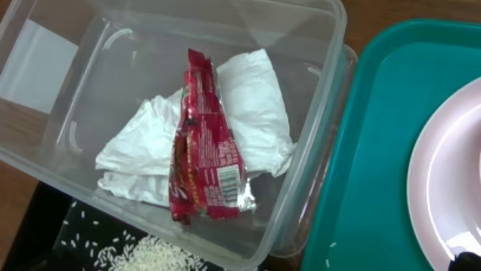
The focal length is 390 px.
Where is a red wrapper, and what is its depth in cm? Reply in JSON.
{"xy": [207, 178], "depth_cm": 29.8}
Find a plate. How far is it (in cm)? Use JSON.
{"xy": [456, 227], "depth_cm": 27.4}
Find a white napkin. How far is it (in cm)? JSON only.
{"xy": [136, 155], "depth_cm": 31.7}
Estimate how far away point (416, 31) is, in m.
0.315
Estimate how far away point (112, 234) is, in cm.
37.9
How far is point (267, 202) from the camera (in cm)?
31.9
